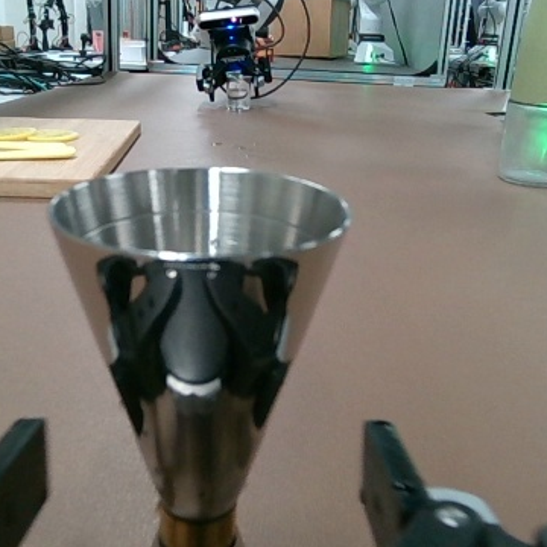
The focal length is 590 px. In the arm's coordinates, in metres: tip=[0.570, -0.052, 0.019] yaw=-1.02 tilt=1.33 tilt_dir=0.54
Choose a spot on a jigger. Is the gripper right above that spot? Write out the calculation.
Jigger: pixel (198, 344)
Going straight down, the gripper lands at: (207, 531)
Gap right in the picture ~ 0.002 m
Gap up in the picture ~ -0.065 m (as if seen from straight overhead; perspective puts the point's pixel above the landing spot)
Picture right, in the arm's axes = (cos(yaw), sin(yaw)) = (cos(-1.02), sin(-1.02)) = (0.523, -0.852)
Picture up, in the arm's axes = (-sin(yaw), cos(yaw)) = (0.852, 0.523)
Move = gap right * picture right + gap up * picture up = 0.002 * (0.523, -0.852) + (-0.065) * (0.852, 0.523) = (-0.054, -0.036) m
Target = tip + move = (0.570, -0.052) + (-0.054, -0.036) = (0.516, -0.088) m
Length of the move = sqrt((-0.054)**2 + (-0.036)**2) = 0.065 m
Lined up (within 0.02 m)? 0.065 >= 0.02, so no
